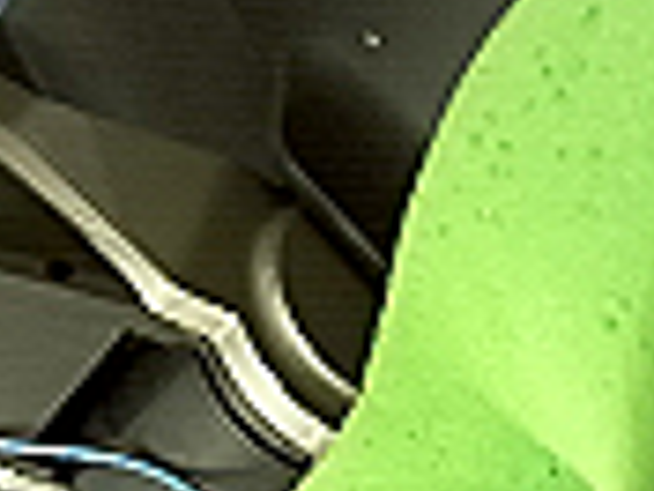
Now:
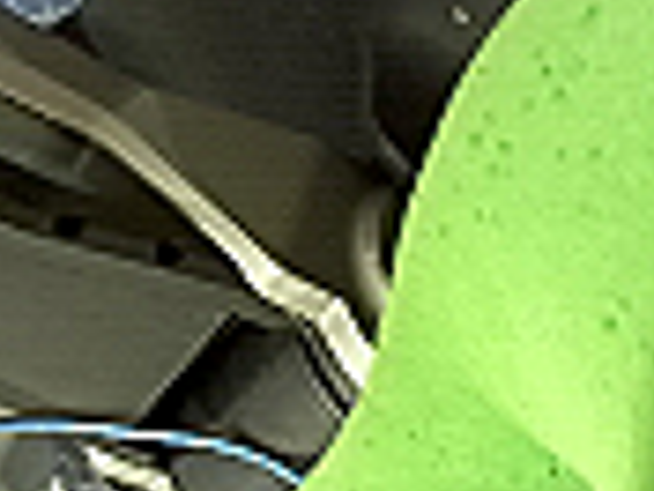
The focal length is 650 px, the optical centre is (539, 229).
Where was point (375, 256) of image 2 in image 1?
[274, 271]
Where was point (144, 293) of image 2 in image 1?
[35, 308]
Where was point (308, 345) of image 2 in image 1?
[204, 361]
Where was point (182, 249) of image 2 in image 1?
[73, 264]
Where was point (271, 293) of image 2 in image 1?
[162, 309]
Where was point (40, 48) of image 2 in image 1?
out of view
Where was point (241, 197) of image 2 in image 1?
[140, 213]
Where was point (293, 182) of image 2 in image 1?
[194, 199]
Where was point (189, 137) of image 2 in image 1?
[88, 154]
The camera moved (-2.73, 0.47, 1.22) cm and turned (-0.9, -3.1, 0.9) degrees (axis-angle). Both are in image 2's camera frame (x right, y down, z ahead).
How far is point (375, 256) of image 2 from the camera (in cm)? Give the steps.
Match in image 1: (274, 271)
Lens distortion: small
Corrected for the turn = (274, 271) rotated by (0.9, 3.1, -0.9) degrees = (315, 264)
Disparity in x = 315 − 375 = -60 px
Pixels from centre = 315 − 539 = -224 px
Depth = (focal length × move right − pixels from centre × move ahead) / disparity = (650 × (-2.73) − (-224) × 1.22) / (-60) = (-1774.5 − (-273.28)) / (-60) = -1501.22 / (-60) = 25.0 cm
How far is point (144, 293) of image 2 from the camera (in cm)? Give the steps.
Match in image 1: (35, 308)
Lens distortion: small
Corrected for the turn = (35, 308) rotated by (0.9, 3.1, -0.9) degrees = (91, 302)
Disparity in x = 91 − 144 = -53 px
Pixels from centre = 91 − 539 = -448 px
Depth = (focal length × move right − pixels from centre × move ahead) / disparity = (650 × (-2.73) − (-448) × 1.22) / (-53) = (-1774.5 − (-546.56)) / (-53) = -1227.94 / (-53) = 23.2 cm
